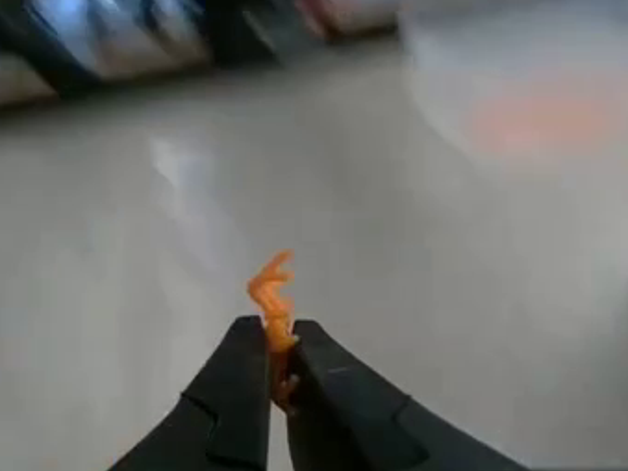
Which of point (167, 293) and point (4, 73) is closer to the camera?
point (167, 293)

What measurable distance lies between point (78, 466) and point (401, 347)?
15.1 cm

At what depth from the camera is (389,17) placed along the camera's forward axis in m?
0.624

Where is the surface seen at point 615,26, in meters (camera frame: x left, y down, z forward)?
(-0.261, -0.182, 0.571)

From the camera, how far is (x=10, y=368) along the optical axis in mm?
286

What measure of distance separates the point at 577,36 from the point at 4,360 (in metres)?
0.530

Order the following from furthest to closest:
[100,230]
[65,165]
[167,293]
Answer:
[65,165], [100,230], [167,293]

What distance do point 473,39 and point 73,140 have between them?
1.230ft

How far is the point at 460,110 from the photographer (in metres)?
0.473

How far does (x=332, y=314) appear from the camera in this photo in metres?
0.304

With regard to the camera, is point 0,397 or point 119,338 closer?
point 0,397

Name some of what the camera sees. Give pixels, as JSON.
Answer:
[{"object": "tiny bright orange trinket", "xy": [276, 310]}]

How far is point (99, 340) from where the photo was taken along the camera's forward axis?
299mm

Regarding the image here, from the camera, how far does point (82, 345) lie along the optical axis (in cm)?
29.5

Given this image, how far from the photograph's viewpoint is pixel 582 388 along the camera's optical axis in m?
0.260

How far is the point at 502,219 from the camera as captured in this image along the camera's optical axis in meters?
0.357

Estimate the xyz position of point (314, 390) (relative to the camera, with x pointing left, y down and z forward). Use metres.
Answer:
(0.000, 0.021, 0.083)

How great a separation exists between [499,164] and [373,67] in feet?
0.653
